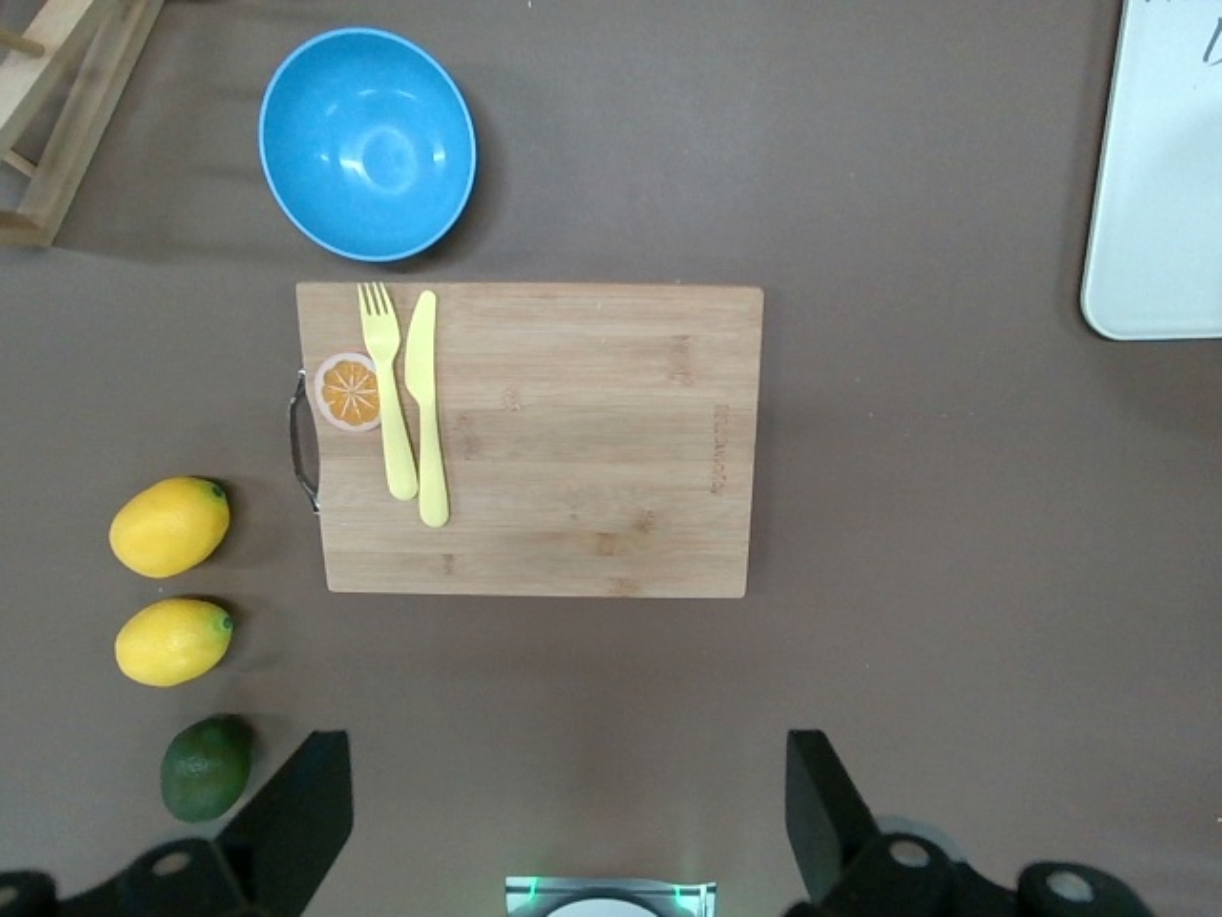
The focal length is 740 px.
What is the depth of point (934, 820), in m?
0.648
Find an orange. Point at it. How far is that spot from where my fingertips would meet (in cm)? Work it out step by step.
Where the fingertips would meet: at (570, 746), depth ~ 16.4 cm
Orange: at (346, 381), depth ~ 53.0 cm
Ahead = object depth - fingertip depth = 53.0 - 16.4 = 36.6 cm
Right of the fingertips ~ -18.4 cm
Down from the fingertips ~ -12.4 cm
Total distance = sqrt(ahead**2 + right**2 + down**2) = sqrt(36.6**2 + (-18.4)**2 + (-12.4)**2) = 42.8 cm
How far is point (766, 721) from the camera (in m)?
0.621
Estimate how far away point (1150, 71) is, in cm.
48.5
